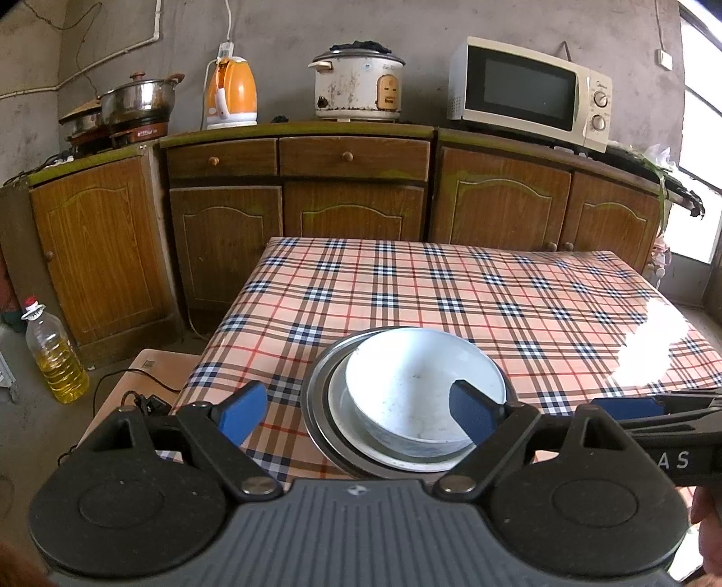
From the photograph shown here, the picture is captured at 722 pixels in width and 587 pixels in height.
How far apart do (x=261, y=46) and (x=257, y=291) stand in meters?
1.133

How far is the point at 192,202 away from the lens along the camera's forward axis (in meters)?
0.855

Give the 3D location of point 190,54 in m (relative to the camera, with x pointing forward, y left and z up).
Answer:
(0.984, 0.713, 1.066)

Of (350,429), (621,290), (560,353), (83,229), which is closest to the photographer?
(350,429)

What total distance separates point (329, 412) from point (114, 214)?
0.910 m

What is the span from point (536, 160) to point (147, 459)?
35.89 inches

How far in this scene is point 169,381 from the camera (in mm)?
496

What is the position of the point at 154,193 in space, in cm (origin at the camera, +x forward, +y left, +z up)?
(82.2, 60.6, 33.8)

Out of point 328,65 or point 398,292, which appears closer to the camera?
point 398,292

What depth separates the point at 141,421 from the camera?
80 millimetres

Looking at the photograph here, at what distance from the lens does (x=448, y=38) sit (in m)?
0.918

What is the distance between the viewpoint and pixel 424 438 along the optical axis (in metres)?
0.263

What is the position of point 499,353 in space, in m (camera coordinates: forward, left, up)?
(0.404, -0.180, -0.059)

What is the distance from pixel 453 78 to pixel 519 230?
0.516 metres

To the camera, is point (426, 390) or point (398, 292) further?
point (398, 292)

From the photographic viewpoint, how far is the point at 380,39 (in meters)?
0.948

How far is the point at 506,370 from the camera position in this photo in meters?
0.377

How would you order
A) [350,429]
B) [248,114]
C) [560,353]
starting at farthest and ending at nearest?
[248,114] > [560,353] > [350,429]

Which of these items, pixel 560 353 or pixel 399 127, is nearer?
pixel 560 353

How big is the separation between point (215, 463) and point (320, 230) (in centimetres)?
84.7

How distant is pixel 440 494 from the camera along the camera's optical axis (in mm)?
60

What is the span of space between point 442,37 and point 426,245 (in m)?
0.911

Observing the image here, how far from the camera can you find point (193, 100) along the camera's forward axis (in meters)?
1.093
